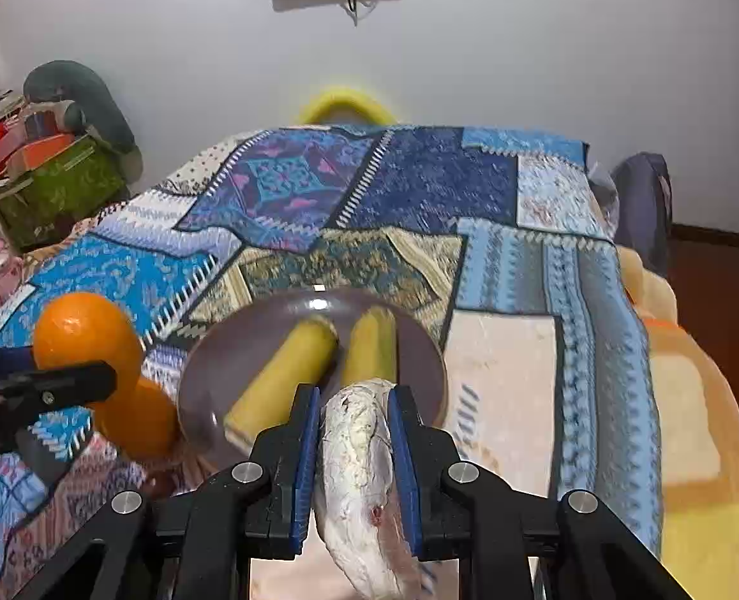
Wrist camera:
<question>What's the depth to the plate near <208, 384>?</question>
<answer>28 centimetres.</answer>
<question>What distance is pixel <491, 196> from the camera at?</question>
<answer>45 centimetres.</answer>
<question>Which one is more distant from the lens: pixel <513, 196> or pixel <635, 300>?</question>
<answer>Pixel <513, 196>.</answer>
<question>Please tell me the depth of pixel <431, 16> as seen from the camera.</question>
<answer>98 centimetres.</answer>
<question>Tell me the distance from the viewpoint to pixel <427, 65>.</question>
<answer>110 centimetres.</answer>
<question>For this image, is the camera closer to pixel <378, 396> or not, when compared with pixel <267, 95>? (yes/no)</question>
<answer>Yes.</answer>
